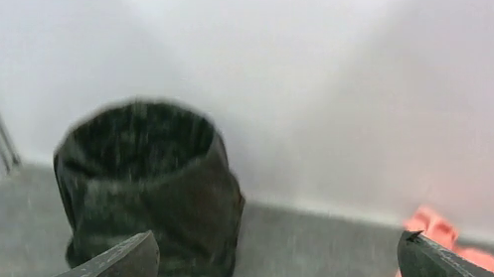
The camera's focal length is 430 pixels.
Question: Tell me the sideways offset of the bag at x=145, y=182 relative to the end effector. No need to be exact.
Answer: left: 0.17 metres

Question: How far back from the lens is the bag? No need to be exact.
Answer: 0.53 metres

